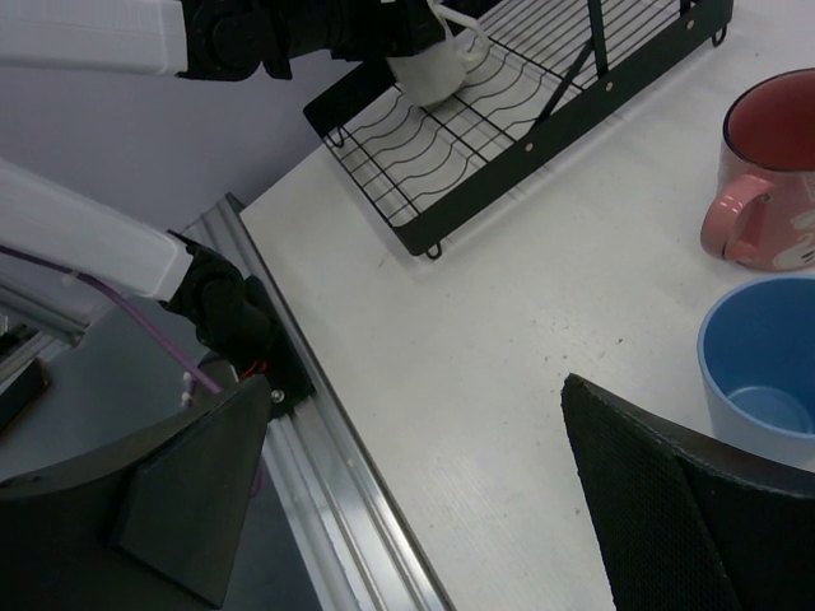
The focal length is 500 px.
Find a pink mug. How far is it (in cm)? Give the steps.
Position in the image: (759, 222)
Endpoints: (758, 85), (758, 267)
Size in pixels = 267 − 85 = 182 px
Real size ≈ 12.8 cm
Depth = focal length × real size ÷ size in pixels = 500 × 12.8 ÷ 182 = 35.2 cm
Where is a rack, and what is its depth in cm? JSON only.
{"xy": [518, 85], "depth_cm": 58.4}
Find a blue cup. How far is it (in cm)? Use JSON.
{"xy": [757, 334], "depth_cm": 28.9}
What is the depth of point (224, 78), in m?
0.392
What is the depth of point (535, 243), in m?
0.480
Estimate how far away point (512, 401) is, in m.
0.417
